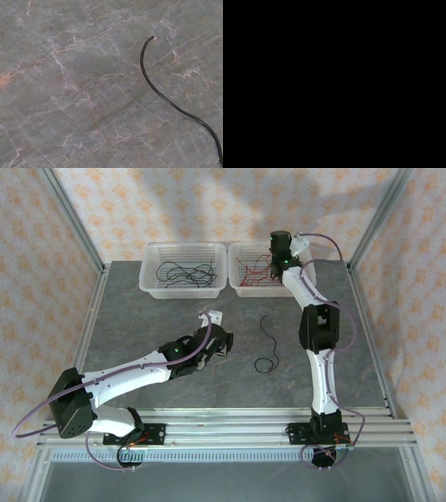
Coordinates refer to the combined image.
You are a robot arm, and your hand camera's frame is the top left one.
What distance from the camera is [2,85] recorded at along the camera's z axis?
31.0 centimetres

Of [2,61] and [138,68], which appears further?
[138,68]

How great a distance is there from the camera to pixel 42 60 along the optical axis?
1.109 feet

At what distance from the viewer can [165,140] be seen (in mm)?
331

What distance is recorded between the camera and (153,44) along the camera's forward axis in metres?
0.393

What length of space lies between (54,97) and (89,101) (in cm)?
3.5

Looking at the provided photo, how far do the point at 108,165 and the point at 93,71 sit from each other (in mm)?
101

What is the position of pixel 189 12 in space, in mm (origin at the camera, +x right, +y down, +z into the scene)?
(96, -88, 439)

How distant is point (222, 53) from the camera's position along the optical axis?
1.366 feet

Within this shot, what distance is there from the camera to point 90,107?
0.326 m

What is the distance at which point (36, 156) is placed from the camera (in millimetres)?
284

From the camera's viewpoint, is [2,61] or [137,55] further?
[137,55]

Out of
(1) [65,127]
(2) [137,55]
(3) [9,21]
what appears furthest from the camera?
(2) [137,55]

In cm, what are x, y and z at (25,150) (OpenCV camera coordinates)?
(-7.5, 5.8, 28.3)

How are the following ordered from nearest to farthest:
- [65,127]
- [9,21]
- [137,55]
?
1. [65,127]
2. [9,21]
3. [137,55]

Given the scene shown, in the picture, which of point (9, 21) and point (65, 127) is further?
point (9, 21)

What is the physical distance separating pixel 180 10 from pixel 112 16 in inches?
3.62

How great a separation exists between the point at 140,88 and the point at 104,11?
0.351 feet

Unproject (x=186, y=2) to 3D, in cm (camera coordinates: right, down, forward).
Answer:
(9.3, -10.3, 44.8)

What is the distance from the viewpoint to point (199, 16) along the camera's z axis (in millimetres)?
440

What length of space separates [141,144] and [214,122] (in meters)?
0.087

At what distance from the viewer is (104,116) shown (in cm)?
32.5

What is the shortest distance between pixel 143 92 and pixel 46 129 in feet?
0.367
